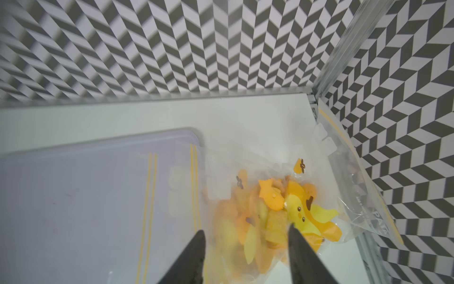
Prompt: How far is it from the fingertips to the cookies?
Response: 21.0 cm

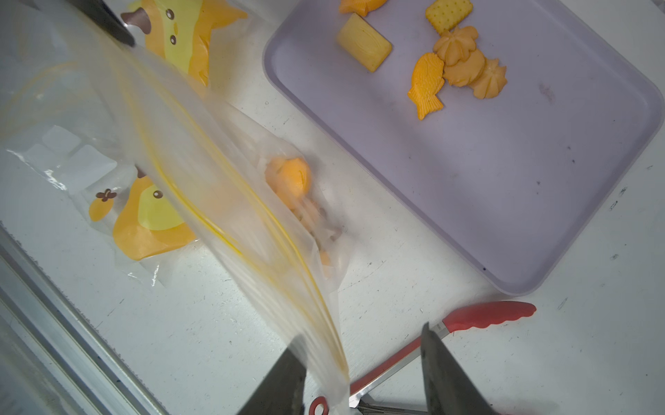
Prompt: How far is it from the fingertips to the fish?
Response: 26.8 cm

